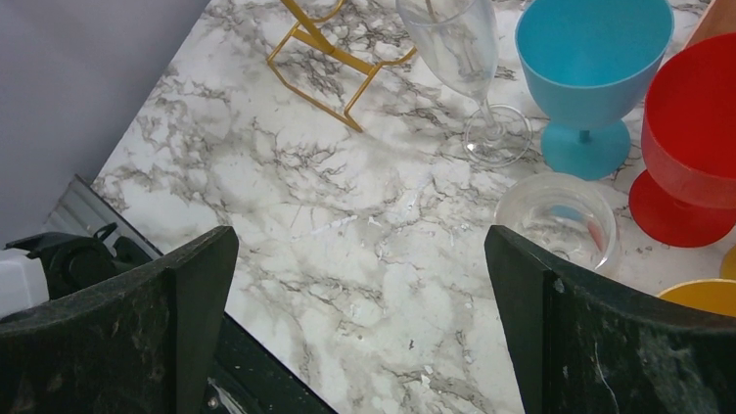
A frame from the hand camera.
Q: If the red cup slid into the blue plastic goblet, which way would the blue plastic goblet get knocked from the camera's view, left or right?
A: left
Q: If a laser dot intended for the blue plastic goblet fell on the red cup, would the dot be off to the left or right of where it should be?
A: right
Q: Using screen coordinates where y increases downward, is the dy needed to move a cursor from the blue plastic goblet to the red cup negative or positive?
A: positive
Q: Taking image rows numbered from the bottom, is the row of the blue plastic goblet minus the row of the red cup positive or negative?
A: positive
